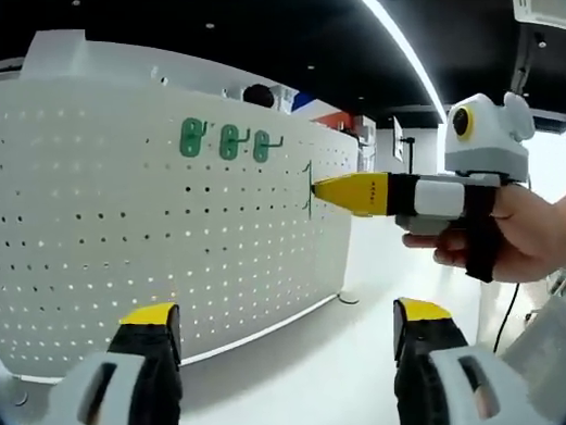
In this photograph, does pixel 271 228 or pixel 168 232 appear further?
pixel 271 228

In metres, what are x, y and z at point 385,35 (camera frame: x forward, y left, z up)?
(1.971, -1.254, 2.131)

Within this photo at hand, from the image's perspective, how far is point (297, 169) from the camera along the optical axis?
14.20 inches

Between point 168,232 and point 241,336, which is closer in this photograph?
point 168,232

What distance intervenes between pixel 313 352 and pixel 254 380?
0.367 feet

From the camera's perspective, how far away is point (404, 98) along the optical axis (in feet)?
11.949

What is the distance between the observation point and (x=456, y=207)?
109 millimetres

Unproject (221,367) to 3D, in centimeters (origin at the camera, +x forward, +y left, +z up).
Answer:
(27.6, 9.1, -23.2)

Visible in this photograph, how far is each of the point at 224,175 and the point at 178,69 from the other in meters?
2.806

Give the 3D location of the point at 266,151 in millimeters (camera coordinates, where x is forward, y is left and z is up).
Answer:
(312, 23, 85)

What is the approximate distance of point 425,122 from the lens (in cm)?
441.1

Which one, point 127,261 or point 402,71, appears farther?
point 402,71

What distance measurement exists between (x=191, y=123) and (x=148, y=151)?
6.0cm

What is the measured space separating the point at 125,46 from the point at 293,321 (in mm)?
3058

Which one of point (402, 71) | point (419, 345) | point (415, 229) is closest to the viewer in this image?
point (419, 345)

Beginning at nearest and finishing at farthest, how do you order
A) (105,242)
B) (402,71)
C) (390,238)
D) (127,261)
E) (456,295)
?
(105,242)
(127,261)
(456,295)
(390,238)
(402,71)

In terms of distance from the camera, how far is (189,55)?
87.42 inches

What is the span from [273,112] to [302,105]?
3816mm

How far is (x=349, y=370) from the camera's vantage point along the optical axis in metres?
0.282

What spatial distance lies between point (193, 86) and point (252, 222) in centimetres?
278.8

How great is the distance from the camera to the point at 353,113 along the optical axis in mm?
4496

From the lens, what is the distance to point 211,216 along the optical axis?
10.71 inches

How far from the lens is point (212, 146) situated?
0.838 feet
